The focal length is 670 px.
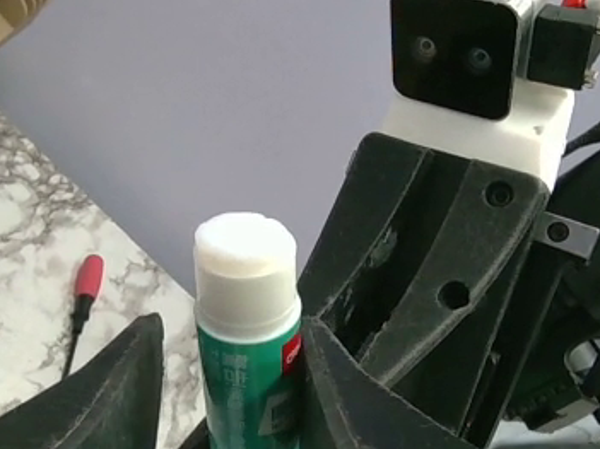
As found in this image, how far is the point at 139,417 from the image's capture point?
0.117 metres

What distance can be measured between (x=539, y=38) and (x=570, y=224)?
0.055m

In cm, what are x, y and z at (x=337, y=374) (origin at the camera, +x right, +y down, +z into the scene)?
(0.6, 2.4, 10.7)

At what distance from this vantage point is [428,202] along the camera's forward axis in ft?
0.667

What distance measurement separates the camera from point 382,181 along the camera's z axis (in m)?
0.200

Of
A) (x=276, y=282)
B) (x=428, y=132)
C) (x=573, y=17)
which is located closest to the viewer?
(x=276, y=282)

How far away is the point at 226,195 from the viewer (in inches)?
31.33

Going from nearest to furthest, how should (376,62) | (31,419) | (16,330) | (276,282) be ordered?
(31,419)
(276,282)
(16,330)
(376,62)

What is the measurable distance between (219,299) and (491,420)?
0.401 ft

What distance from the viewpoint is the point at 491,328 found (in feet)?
0.621

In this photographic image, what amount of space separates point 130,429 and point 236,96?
659 millimetres

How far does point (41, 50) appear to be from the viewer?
0.739 m

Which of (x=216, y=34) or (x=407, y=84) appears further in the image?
(x=216, y=34)

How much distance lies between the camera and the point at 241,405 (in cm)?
12.8

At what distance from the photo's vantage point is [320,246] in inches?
7.65

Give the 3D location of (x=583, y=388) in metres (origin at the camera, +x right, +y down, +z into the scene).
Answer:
(0.131, 0.076, 0.314)

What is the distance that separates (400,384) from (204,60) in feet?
1.952

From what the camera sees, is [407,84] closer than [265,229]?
No

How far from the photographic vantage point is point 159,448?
61.1cm

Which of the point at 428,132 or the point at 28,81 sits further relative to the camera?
the point at 28,81

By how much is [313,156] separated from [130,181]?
8.78 inches

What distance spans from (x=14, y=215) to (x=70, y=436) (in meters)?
0.624

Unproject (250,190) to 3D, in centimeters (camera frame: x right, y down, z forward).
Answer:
(-5.9, -4.0, 78.9)
